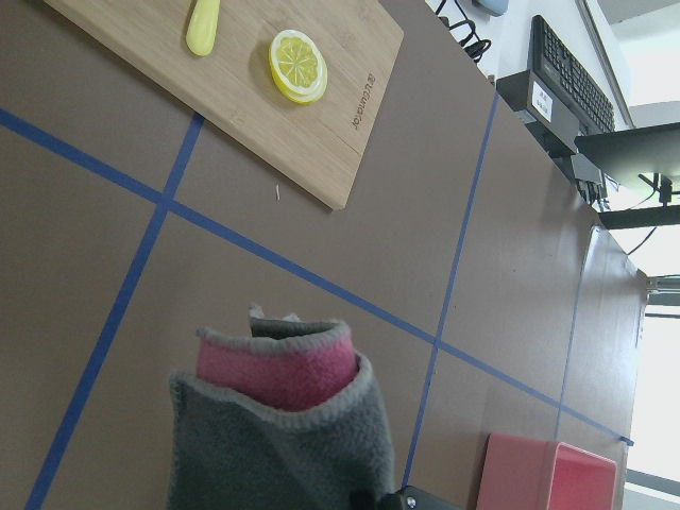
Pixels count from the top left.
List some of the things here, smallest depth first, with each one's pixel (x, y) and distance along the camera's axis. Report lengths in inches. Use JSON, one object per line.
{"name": "yellow-handled utensil", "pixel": [202, 29], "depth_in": 15.7}
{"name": "lemon half", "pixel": [299, 70], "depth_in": 17.7}
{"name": "wooden cutting board", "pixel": [321, 146], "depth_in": 19.4}
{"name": "pink plastic bin", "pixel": [520, 473], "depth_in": 26.0}
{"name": "black keyboard", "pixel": [551, 61], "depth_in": 41.9}

